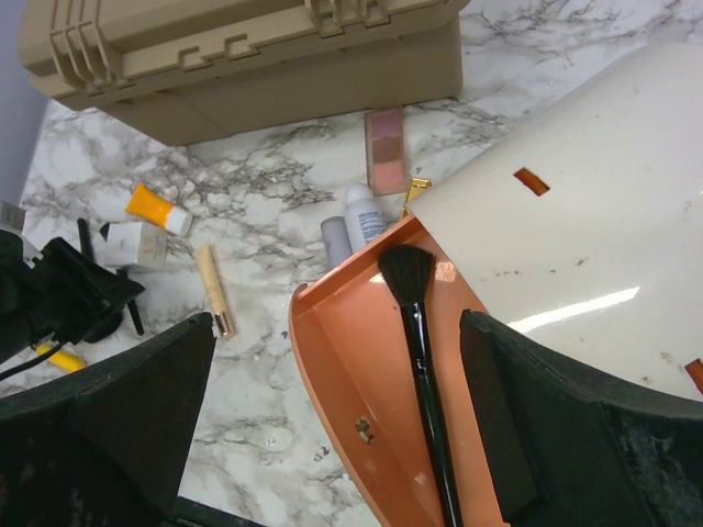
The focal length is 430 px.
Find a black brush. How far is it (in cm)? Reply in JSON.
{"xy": [406, 266], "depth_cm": 27.4}
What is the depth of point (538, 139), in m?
0.229
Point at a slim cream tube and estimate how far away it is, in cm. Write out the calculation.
Position in the image: (203, 253)
Endpoints: (201, 247), (227, 337)
Size in pixels = sqrt((227 - 201)^2 + (337 - 247)^2) = 94 px
Real size: about 12.2 cm
Distance from the camera = focal length * real size / size in pixels = 430 * 12.2 / 94 = 55.8 cm
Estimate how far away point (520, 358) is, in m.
0.099
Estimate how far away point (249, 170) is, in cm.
56.5
